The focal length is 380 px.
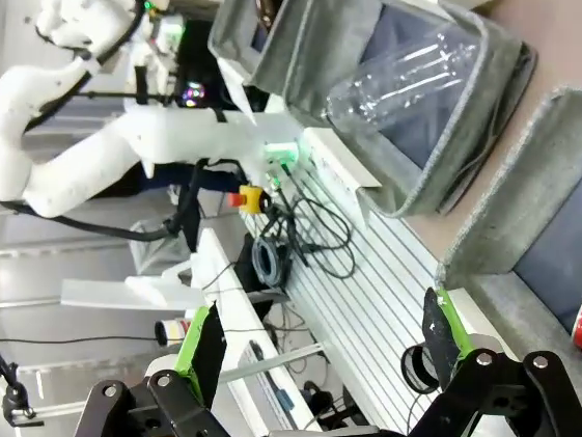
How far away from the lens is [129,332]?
116.49 inches

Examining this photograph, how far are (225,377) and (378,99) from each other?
2.072 feet

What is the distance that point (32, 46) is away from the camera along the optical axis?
142.25 inches

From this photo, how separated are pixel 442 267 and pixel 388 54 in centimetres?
30.0

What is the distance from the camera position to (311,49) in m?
0.502

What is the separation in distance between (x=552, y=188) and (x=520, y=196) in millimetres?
34

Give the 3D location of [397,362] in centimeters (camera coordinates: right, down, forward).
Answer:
(20.5, 28.0, 67.9)

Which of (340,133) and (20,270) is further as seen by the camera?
(20,270)

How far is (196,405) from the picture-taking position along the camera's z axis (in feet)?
0.291

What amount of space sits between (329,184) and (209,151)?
273 mm

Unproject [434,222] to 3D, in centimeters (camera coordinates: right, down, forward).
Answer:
(17.5, 0.5, 44.1)

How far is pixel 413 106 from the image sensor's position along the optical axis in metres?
0.444

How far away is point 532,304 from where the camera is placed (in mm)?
319

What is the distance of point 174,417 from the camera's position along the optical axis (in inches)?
3.30

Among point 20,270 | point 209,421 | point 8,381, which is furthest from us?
point 20,270

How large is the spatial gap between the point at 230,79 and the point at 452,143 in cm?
46.8

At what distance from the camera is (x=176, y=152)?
2.476 feet

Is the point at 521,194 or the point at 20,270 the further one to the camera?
the point at 20,270

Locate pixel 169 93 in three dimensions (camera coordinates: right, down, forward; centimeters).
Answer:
(-60.3, -61.2, 174.0)

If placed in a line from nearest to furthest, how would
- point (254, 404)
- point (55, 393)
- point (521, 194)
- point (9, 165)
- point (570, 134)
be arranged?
point (570, 134) < point (521, 194) < point (9, 165) < point (254, 404) < point (55, 393)

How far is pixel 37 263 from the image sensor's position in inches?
113.08

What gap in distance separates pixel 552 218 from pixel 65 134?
4973 mm

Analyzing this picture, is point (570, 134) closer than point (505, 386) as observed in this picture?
No
